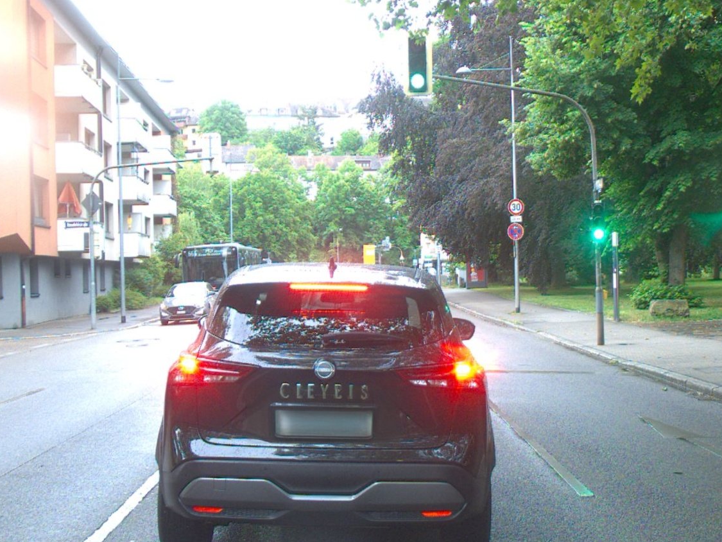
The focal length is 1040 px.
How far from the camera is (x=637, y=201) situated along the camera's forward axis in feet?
115

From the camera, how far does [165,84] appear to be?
39.4 meters

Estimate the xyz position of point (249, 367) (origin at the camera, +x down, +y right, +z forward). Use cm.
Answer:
(46, -55, 516)

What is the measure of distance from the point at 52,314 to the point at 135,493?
33351 mm

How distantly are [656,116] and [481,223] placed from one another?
78.9 feet

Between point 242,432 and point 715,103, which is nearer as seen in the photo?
point 242,432

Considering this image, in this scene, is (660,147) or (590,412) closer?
(590,412)

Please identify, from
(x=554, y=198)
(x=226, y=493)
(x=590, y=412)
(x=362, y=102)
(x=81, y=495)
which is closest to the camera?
(x=226, y=493)

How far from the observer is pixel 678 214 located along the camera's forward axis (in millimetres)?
32918

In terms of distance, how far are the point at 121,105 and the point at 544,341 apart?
118 feet

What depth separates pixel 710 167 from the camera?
32.2 metres

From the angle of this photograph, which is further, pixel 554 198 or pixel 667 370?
pixel 554 198

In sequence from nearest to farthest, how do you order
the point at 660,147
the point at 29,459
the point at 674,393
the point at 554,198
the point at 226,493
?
the point at 226,493 < the point at 29,459 < the point at 674,393 < the point at 660,147 < the point at 554,198

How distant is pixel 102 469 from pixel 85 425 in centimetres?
284

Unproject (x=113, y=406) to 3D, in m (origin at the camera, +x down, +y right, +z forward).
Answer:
(1.59, -3.03, 12.71)

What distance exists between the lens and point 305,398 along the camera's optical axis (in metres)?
5.11

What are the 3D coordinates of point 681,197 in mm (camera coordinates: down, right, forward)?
(-2251, 10243, 33039)

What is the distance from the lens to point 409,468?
16.5 ft

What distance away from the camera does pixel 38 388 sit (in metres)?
15.8

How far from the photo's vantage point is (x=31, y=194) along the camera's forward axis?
35.1 m

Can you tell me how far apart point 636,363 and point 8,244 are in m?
22.8

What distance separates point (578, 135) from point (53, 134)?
1946cm

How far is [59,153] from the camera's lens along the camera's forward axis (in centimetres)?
3917
